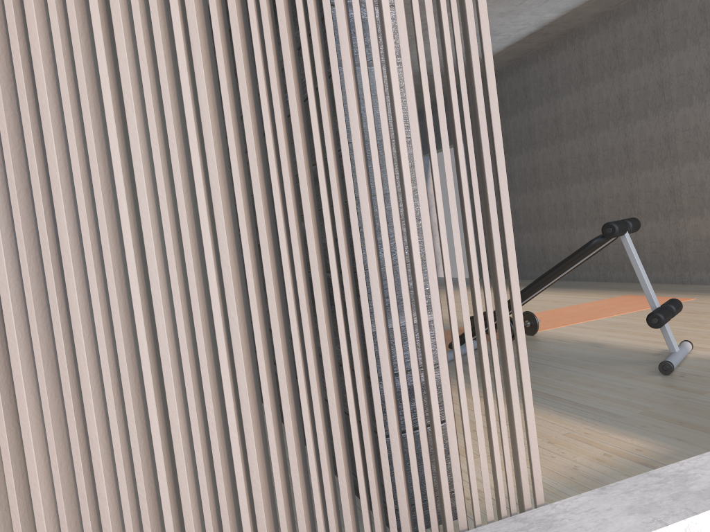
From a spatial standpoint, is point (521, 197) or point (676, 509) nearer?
point (676, 509)

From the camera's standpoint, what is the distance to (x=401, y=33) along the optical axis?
1124mm

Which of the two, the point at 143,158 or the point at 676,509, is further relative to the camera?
the point at 676,509

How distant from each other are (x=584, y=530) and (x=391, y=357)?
17.9 inches

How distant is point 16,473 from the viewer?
2.98ft

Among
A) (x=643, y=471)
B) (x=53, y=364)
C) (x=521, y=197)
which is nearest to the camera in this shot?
(x=53, y=364)

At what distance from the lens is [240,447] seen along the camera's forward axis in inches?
40.5

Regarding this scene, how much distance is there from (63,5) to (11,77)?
14 cm

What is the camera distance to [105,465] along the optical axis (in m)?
0.95

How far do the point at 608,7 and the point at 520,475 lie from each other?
6.09m

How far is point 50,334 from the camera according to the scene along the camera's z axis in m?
0.94

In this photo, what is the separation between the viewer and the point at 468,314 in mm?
1168

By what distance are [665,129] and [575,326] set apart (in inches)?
101

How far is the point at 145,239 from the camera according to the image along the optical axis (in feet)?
3.18

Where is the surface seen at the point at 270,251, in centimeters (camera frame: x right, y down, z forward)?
(-14, -3, 104)

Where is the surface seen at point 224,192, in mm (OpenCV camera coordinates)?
(-217, -123, 1023)

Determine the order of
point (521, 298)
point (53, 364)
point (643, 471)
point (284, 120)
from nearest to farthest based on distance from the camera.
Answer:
point (53, 364) → point (284, 120) → point (643, 471) → point (521, 298)

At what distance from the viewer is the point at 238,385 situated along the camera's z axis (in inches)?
40.2

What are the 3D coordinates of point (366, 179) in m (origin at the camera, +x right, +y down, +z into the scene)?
(0.02, -0.16, 1.10)

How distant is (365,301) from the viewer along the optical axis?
1.09 metres

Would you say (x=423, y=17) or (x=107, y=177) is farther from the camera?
(x=423, y=17)

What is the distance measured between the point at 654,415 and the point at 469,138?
5.68 feet

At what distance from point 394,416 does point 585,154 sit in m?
6.36
